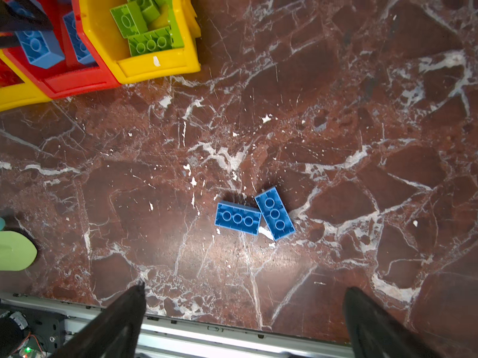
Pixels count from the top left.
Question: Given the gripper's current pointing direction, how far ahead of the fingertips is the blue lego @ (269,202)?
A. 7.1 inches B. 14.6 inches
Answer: A

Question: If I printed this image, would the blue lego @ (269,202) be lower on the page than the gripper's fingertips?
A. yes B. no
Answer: B

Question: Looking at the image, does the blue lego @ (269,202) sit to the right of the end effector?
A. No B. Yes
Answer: B

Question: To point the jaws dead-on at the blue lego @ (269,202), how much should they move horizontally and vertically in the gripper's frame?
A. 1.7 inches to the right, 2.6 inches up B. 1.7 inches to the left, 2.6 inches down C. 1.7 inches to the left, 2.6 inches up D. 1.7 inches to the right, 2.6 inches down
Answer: D

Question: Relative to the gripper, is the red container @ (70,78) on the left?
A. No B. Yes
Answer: B

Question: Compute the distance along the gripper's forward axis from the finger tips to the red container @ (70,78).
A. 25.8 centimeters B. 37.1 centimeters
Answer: A

